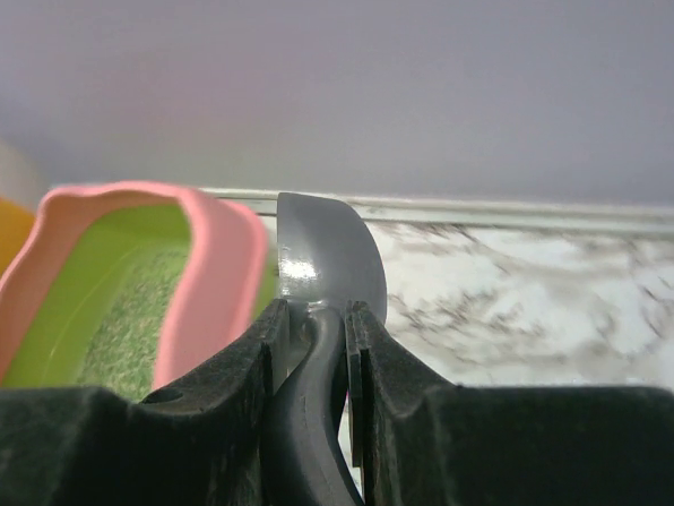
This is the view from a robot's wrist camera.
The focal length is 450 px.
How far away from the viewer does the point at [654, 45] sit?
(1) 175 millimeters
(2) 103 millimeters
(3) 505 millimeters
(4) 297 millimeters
4
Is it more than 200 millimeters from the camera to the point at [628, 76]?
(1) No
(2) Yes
2
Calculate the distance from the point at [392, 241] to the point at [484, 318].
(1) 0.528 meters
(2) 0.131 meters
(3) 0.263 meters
2
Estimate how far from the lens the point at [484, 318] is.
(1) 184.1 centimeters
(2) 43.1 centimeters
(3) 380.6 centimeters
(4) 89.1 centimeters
2
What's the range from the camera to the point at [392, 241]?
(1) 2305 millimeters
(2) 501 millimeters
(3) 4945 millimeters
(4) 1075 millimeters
2
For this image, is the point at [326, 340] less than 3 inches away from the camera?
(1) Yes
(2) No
2
